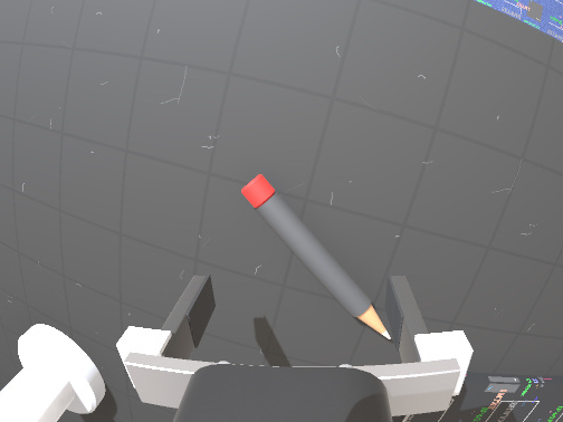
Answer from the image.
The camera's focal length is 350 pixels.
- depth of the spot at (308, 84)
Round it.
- 0.16m
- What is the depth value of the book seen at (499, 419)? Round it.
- 0.20m
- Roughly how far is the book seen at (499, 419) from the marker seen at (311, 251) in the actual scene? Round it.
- 0.20m
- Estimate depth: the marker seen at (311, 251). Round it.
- 0.17m
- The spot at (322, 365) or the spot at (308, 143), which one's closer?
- the spot at (308, 143)
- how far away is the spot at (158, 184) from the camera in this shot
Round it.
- 0.19m
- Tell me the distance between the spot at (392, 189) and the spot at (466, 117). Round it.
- 0.05m
